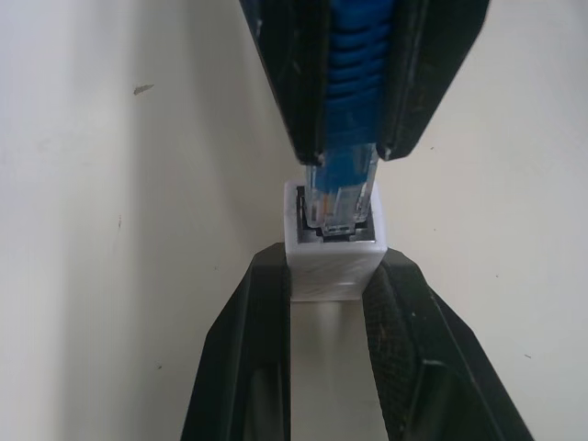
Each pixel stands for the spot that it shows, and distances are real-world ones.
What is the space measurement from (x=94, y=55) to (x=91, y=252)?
74 mm

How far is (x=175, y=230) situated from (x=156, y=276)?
15 millimetres

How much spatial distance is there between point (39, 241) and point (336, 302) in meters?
0.091

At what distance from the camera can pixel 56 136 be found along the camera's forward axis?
12.1 centimetres

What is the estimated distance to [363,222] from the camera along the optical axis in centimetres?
7.6

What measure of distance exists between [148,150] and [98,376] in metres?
0.070

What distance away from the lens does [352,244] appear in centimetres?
7.4

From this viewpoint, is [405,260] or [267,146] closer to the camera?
[405,260]

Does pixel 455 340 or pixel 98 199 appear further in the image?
pixel 98 199

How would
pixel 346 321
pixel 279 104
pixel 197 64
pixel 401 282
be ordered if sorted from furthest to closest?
pixel 197 64
pixel 346 321
pixel 401 282
pixel 279 104

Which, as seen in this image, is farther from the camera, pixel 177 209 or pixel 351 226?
pixel 177 209

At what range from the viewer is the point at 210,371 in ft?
0.194

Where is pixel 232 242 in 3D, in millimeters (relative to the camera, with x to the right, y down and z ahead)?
(-18, 6, 109)

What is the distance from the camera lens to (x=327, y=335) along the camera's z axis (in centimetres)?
9.8

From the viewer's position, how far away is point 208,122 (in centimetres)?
12.2

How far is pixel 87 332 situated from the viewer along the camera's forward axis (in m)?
0.102

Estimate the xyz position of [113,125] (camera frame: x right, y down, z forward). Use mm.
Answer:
(-61, -33, 122)

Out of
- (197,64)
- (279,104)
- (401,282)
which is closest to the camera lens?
(279,104)

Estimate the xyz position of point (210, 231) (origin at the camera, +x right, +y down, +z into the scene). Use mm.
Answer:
(-25, 3, 110)

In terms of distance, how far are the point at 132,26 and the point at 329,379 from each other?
140 millimetres

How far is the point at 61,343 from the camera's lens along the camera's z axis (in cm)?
10.1

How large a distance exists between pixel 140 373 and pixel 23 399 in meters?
0.032

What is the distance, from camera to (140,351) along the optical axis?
10.0 cm
